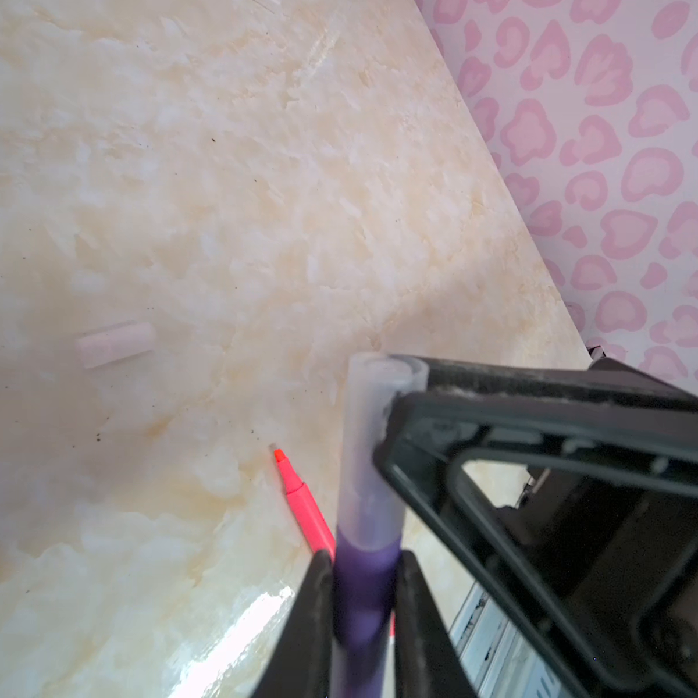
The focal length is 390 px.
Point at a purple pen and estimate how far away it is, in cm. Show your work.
Location: (369, 534)
Edge pixels: (337, 523), (402, 530)
Size in the image = sqrt((402 - 337)^2 + (530 - 523)^2) = 65 px
True size: about 1.3 cm
Depth = focal length * true size / size in the image = 390 * 1.3 / 65 = 7.8 cm
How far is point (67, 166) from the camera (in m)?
0.23
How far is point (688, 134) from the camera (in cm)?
51.8
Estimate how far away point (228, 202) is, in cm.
29.1
